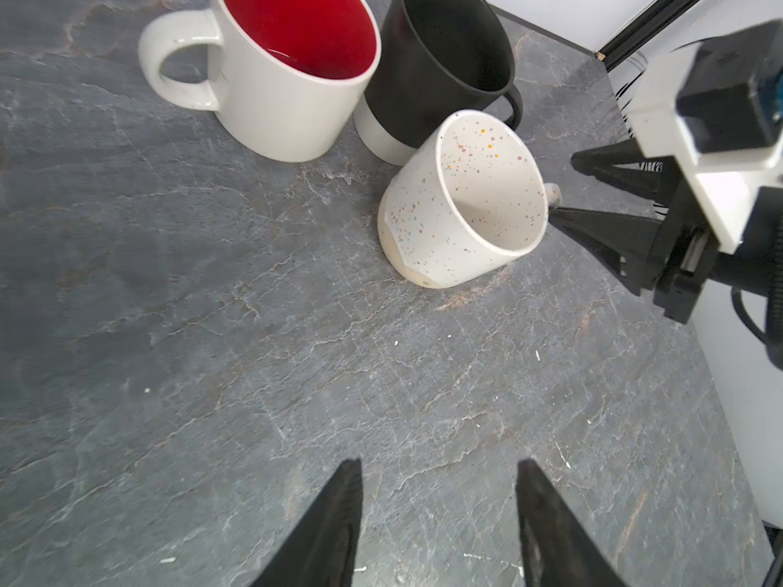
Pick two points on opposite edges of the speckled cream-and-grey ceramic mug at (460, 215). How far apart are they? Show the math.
Real span ≈ 11.7 cm
Edges: (405, 277), (524, 145)
Apparent span = √((524 − 405)² + (277 − 145)²) = 178 px
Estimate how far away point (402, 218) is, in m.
0.231
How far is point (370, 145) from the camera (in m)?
0.284
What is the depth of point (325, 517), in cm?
7.1
